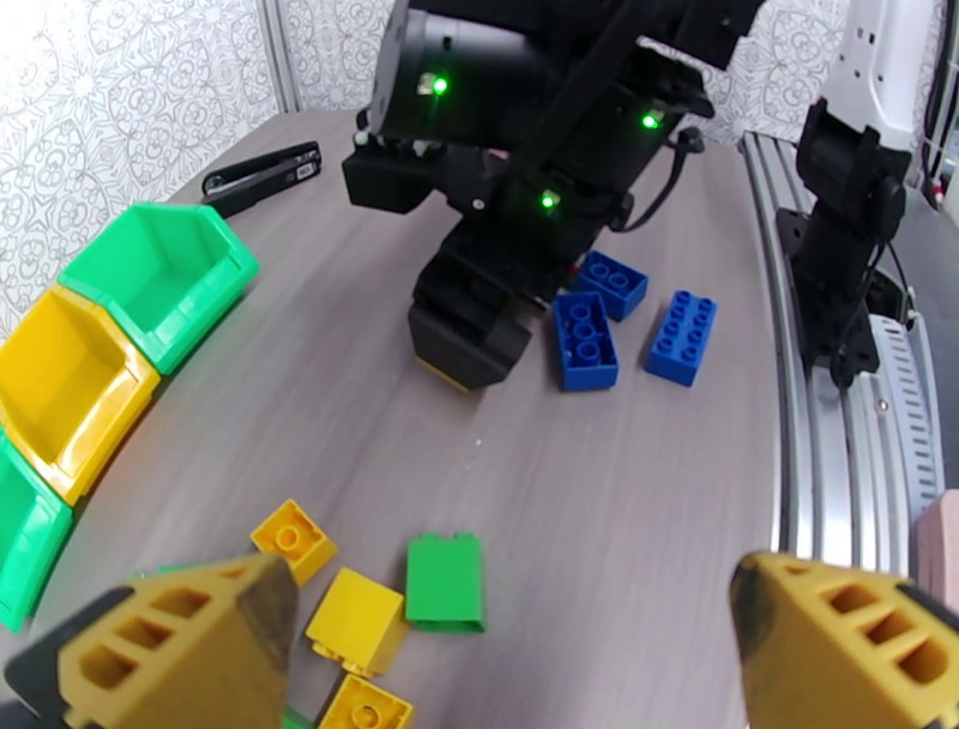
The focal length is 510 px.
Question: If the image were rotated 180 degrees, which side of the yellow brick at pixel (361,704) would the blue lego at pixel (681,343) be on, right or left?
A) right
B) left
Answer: B

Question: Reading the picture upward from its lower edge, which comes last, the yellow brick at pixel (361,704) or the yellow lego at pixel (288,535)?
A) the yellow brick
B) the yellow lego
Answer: B

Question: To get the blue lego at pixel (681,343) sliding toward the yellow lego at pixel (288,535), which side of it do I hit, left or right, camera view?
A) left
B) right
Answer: B

